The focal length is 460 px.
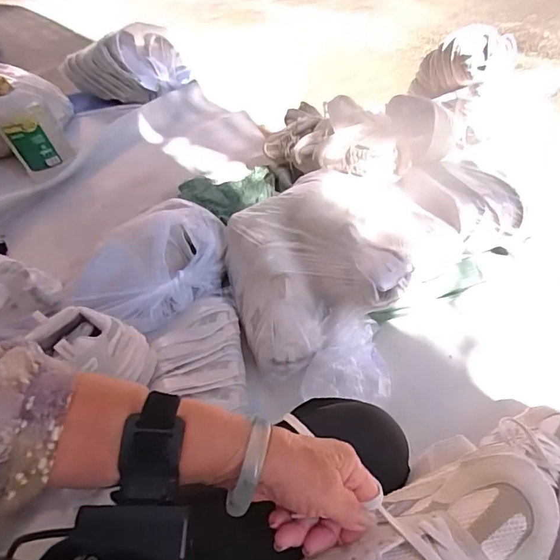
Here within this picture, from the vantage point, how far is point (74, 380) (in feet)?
0.99

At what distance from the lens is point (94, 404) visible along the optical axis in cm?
29.9

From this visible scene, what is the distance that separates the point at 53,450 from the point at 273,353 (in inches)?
23.57

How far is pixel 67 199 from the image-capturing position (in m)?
1.58

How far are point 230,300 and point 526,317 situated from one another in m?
0.61

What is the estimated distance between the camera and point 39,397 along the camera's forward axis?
288mm

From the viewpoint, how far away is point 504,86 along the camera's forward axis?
3.175ft

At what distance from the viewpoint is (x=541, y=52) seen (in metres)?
1.75

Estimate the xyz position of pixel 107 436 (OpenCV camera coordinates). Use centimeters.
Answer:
(-10.6, 9.6, 29.5)

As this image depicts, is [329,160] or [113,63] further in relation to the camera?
[113,63]

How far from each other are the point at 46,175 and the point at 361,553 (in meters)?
1.70

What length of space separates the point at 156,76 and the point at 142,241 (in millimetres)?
1224

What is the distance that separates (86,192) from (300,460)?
1.49m

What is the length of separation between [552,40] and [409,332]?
5.465ft

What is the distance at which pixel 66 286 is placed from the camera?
3.006ft

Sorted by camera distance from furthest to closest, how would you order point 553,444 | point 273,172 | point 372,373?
1. point 273,172
2. point 372,373
3. point 553,444

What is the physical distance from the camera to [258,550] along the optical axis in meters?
0.35

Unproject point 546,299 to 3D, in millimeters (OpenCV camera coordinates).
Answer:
(564, 42, 932)

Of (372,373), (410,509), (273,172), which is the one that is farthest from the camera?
(273,172)

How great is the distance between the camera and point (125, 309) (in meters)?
0.92

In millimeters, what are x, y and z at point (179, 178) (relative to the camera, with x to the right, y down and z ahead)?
(-323, -331, 1513)

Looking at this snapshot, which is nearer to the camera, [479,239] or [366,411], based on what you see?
[366,411]

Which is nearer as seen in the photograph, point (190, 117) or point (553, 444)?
point (553, 444)
